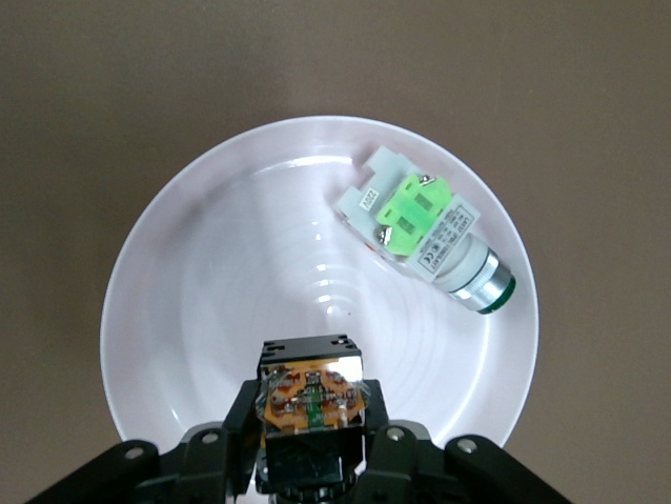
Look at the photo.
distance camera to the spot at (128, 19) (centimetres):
16.5
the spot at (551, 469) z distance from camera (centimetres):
21.3
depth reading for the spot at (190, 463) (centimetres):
10.3
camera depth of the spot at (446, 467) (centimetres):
10.7
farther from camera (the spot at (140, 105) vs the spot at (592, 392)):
spot at (592, 392)
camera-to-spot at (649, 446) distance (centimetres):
22.3
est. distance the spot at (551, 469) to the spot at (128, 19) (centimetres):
29.4
